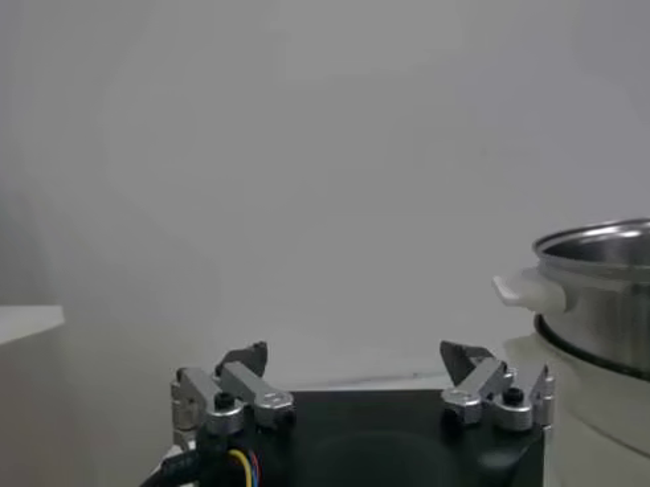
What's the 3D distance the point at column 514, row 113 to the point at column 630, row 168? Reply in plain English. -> The 3D distance between the point at column 514, row 113 and the point at column 630, row 168 comes to 185 mm.
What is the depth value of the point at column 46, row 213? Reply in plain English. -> In this image, the depth of the point at column 46, row 213 is roughly 682 mm.
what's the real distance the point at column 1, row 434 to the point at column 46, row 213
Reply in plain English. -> Straight-line distance, the point at column 1, row 434 to the point at column 46, row 213: 400 mm.
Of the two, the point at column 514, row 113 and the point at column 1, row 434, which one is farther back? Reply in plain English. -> Between the point at column 514, row 113 and the point at column 1, row 434, the more distant from the lens is the point at column 1, row 434.
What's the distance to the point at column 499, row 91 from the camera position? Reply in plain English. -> The point at column 499, row 91 appears at a camera distance of 614 mm.
